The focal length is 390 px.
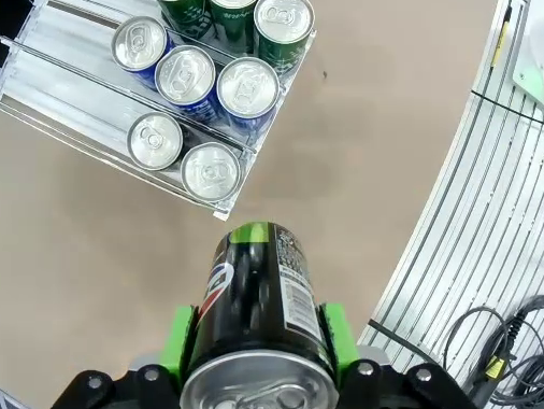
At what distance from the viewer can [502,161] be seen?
608 millimetres

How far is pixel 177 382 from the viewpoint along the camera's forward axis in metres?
0.107

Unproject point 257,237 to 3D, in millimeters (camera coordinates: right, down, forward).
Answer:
(-7, 15, 177)

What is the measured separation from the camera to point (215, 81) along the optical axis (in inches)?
12.18

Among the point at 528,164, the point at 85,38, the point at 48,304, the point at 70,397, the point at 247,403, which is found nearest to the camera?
the point at 70,397

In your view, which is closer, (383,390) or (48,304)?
(383,390)

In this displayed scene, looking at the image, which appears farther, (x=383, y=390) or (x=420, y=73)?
(x=420, y=73)

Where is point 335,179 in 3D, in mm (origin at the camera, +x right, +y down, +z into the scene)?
(77, -30, 462)

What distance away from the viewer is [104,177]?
44.9 cm

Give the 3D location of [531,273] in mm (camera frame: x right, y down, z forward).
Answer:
(503, 134, 624)

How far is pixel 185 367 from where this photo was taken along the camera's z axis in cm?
11.4

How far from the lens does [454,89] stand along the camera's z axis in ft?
1.510

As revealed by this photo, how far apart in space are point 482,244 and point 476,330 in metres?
0.164

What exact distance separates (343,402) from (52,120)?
487 millimetres

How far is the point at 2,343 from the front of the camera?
459 millimetres

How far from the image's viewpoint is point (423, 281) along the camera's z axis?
615 millimetres

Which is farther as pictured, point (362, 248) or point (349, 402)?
point (362, 248)

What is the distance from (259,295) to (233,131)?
33.7 centimetres

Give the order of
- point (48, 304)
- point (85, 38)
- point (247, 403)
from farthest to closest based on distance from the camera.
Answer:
point (48, 304) → point (85, 38) → point (247, 403)

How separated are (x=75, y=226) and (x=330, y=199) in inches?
12.74

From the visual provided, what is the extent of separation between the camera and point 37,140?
44.1cm

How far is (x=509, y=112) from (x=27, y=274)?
2.716 ft

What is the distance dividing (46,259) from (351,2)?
523 mm
